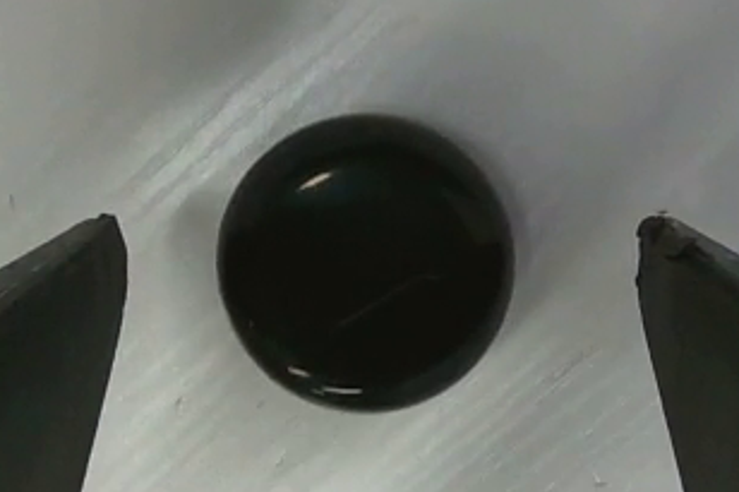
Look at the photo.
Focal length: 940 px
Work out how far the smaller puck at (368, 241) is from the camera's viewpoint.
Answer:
~14.7cm.
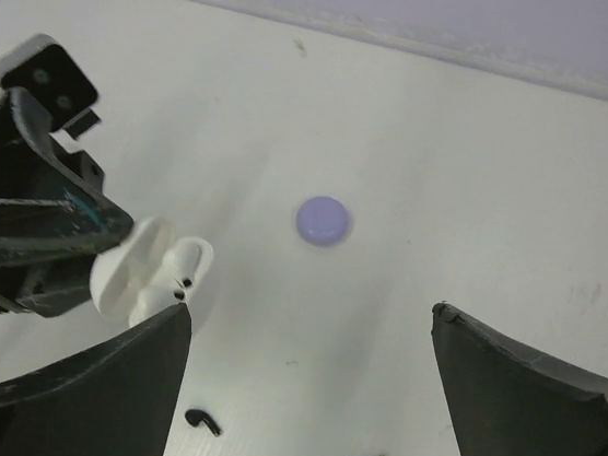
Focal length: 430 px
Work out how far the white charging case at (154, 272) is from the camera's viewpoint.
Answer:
~16.9cm.
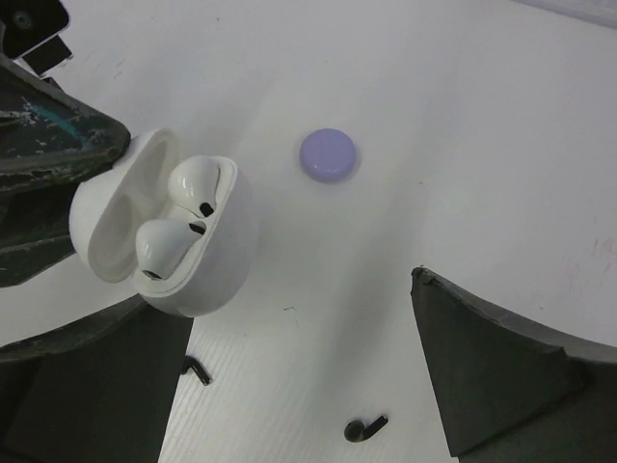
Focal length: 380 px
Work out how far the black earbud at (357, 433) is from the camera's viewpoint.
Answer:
~26.1cm.
